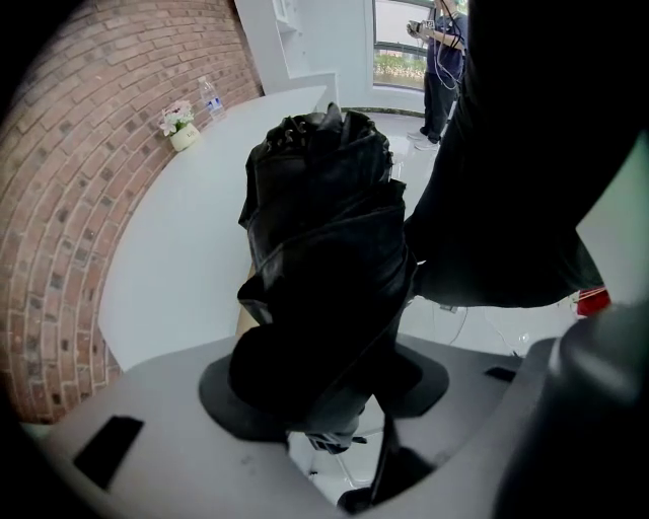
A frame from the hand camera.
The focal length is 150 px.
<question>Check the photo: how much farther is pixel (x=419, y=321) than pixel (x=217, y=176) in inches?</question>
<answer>around 19.5in</answer>
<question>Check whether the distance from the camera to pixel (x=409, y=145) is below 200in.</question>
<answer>yes</answer>
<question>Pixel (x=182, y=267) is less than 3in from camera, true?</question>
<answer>no</answer>
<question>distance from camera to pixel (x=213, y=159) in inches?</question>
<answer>around 12.4in</answer>
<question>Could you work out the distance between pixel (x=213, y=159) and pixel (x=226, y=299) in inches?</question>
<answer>around 15.2in</answer>
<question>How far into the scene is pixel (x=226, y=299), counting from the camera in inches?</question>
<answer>around 6.8in</answer>
